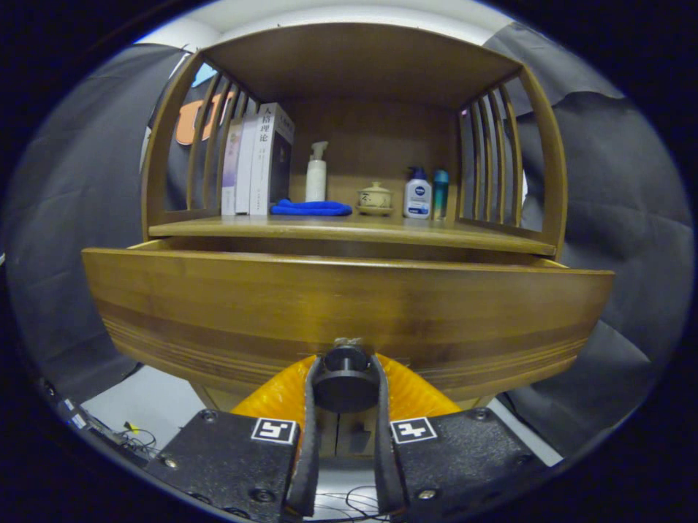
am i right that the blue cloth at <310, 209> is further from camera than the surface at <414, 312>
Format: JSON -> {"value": true}
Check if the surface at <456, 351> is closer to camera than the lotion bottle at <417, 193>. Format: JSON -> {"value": true}
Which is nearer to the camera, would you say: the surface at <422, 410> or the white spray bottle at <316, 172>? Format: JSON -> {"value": "surface at <422, 410>"}
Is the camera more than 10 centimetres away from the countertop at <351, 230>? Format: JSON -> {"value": true}
